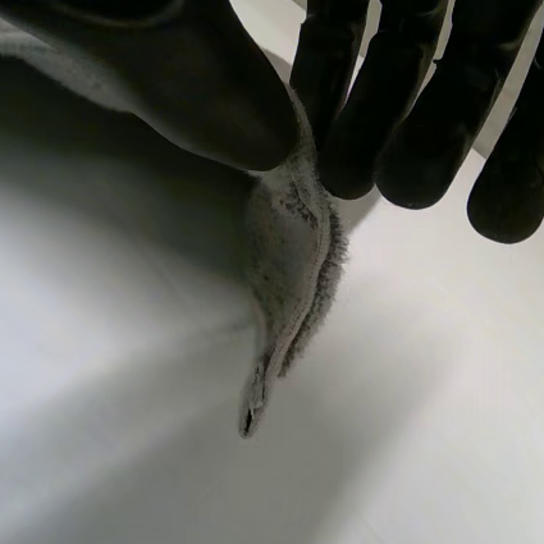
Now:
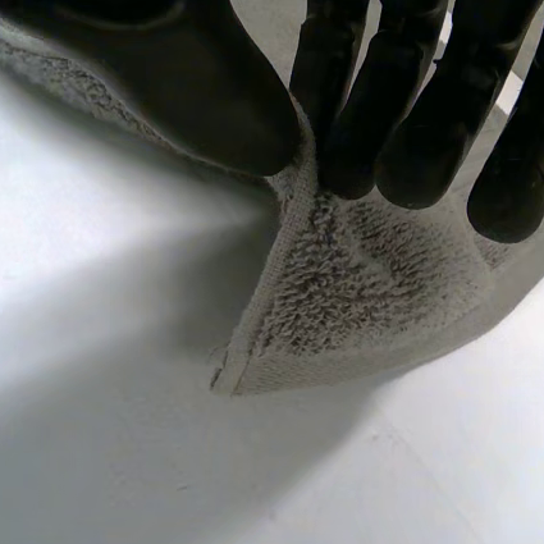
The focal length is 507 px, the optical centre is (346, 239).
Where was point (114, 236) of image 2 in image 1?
[56, 312]
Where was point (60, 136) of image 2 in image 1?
[8, 224]
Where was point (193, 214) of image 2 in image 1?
[133, 287]
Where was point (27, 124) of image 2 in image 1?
out of view
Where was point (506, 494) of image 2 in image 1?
[433, 530]
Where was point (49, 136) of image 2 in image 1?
out of view
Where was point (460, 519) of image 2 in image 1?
out of view
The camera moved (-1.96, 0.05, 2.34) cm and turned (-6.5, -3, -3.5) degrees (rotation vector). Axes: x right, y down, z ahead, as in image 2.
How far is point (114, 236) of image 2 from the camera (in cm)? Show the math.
In image 1: (56, 312)
Lens distortion: small
Corrected for the turn = (56, 312) rotated by (6.5, 3, 3.5) degrees = (90, 236)
Disparity in x = 90 − 114 = -24 px
Pixels from centre = 90 − 346 = -256 px
Depth = (focal length × move right − pixels from centre × move ahead) ÷ disparity = (507 × (-1.96) − (-256) × 2.34) ÷ (-24) = (-993.72 − (-599.04)) ÷ (-24) = -394.68 ÷ (-24) = 16.4 cm
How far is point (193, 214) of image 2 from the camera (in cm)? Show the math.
In image 1: (133, 287)
Lens distortion: small
Corrected for the turn = (133, 287) rotated by (6.5, 3, 3.5) degrees = (163, 217)
Disparity in x = 163 − 193 = -30 px
Pixels from centre = 163 − 346 = -183 px
Depth = (focal length × move right − pixels from centre × move ahead) ÷ disparity = (507 × (-1.96) − (-183) × 2.34) ÷ (-30) = (-993.72 − (-428.22)) ÷ (-30) = -565.5 ÷ (-30) = 18.9 cm
